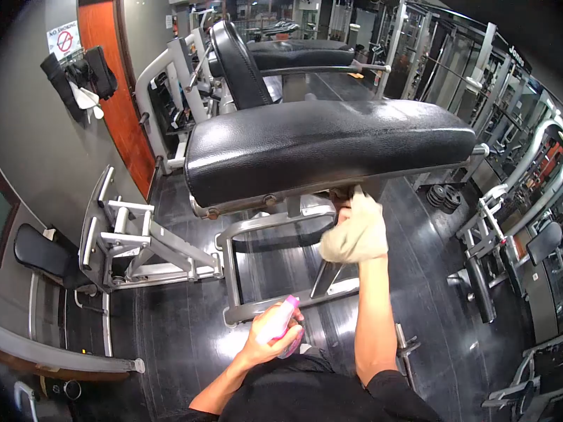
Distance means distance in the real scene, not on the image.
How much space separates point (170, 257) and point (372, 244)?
47.05 inches

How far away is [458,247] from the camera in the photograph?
1.729 m

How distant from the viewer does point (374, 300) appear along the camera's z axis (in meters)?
0.327

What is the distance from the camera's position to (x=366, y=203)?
0.334 metres

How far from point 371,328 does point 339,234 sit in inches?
7.29

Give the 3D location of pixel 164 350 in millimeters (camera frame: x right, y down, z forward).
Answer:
(-832, 964, 1111)

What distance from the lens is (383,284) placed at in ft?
1.087

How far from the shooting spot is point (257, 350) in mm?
290

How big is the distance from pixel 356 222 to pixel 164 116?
2329 mm

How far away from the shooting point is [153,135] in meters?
1.677

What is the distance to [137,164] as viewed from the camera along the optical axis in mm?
1706

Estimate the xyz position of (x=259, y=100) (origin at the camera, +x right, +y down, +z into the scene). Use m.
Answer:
(-0.048, -0.231, 0.408)

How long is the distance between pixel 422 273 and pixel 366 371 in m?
1.645

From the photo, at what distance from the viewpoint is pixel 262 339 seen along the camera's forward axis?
28.8cm

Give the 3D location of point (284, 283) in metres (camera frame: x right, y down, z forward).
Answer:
(0.019, 0.508, 1.462)

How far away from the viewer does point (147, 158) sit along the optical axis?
68.11 inches

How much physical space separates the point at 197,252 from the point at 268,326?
1018mm

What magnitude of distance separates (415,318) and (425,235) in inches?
34.78
